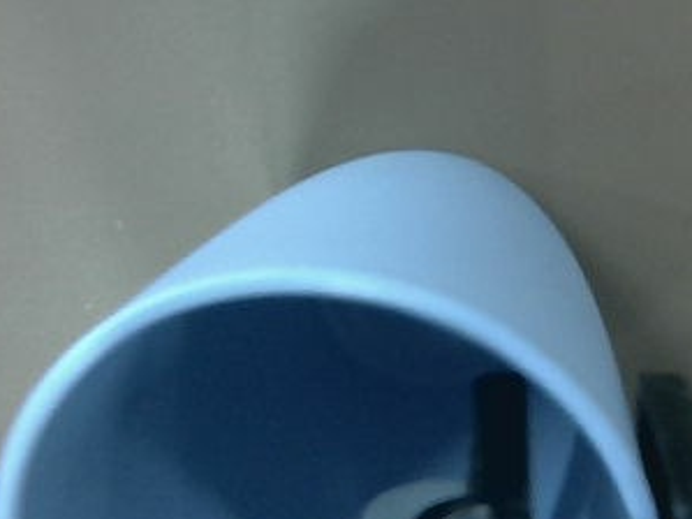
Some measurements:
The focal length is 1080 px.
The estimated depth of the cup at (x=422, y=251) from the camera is 13.3cm.
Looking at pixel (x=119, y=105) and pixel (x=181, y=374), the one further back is pixel (x=119, y=105).
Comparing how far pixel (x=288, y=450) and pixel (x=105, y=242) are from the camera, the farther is pixel (x=105, y=242).
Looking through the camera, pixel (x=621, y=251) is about 21.4cm away.
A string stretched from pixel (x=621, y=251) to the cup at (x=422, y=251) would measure 9.3cm.
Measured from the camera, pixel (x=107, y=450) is 15.1cm away.
